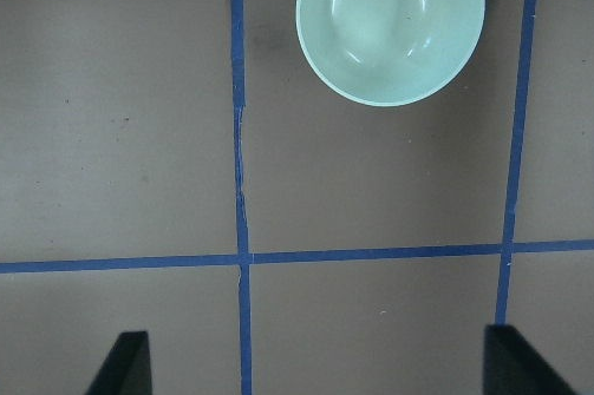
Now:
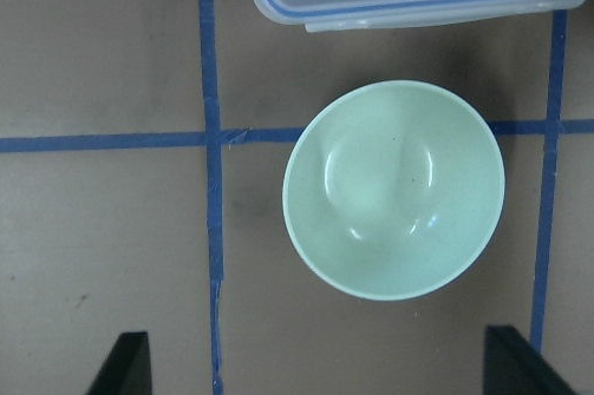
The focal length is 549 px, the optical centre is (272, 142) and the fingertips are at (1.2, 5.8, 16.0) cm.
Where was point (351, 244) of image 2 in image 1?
[355, 69]
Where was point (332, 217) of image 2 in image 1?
[339, 45]
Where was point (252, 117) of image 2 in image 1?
out of view
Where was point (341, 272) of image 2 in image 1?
[348, 87]
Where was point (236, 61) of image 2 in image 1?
out of view
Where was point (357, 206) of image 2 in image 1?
[360, 38]
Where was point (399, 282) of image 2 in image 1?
[395, 94]
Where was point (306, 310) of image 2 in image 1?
[316, 134]
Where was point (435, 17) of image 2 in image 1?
out of view
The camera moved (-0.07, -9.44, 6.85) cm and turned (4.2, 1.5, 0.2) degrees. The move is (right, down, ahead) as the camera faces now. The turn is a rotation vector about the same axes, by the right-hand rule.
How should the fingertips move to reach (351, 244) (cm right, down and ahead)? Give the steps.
Match in image 1: (355, 69)
Lens distortion: small
With the camera's turn undone = (355, 69) rotated by (-4.2, -1.5, -0.2) degrees = (340, 110)
Shift in y = 110 - 244 = -134 px
Pixels from centre = 110 - 142 = -32 px
Depth = (focal length * move down - pixels from centre * move ahead) / shift = (549 * (-9.44) - (-32) * 6.85) / (-134) = (-5182.56 - (-219.2)) / (-134) = -4963.36 / (-134) = 37.0 cm
Right of the camera = (x - centre x) * depth / focal length = (351 - 272) * 37.0 / 549 = 5.3 cm
Down from the camera = (y - centre y) * depth / focal length = (244 - 142) * 37.0 / 549 = 6.9 cm
From the fingertips = (right, down, depth) - fingertips = (5.3, 6.9, 37.0) - (1.2, 5.8, 16.0) = (4.1, 1.1, 21.0) cm
If I closed now, would that point be between the fingertips? no
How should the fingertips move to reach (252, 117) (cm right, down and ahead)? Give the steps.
Match in image 1: out of view, so can't triangulate
Depth ~ 37.3 cm
Right of the camera = (x - centre x) * depth / focal length = (252 - 272) * 37.3 / 549 = -1.4 cm
Down from the camera = (y - centre y) * depth / focal length = (117 - 142) * 37.3 / 549 = -1.7 cm
From the fingertips = (right, down, depth) - fingertips = (-1.4, -1.7, 37.3) - (1.2, 5.8, 16.0) = (-2.6, -7.5, 21.3) cm
If I closed now, would that point be between the fingertips? no
